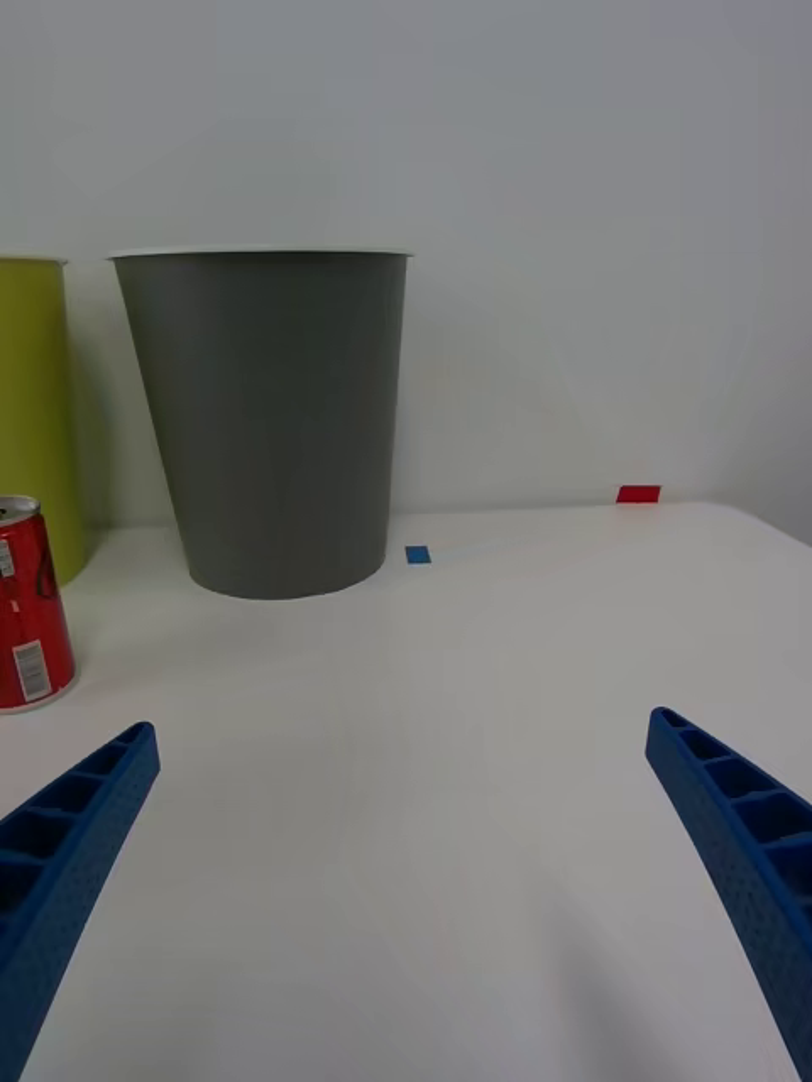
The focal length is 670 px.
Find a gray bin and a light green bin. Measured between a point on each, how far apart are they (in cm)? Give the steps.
Gray bin: at (273, 421), depth ≈ 41.6 cm
Light green bin: at (31, 404), depth ≈ 44.0 cm
Gap in the image plane ≈ 16.8 cm
Depth gap = 44.0 - 41.6 = 2.4 cm
Total distance = sqrt(gap in the image plane^2 + depth gap^2) = sqrt(16.8^2 + 2.4^2) = 17.0 cm
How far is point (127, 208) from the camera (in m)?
0.51
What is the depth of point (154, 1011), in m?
0.20
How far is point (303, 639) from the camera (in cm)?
41.9
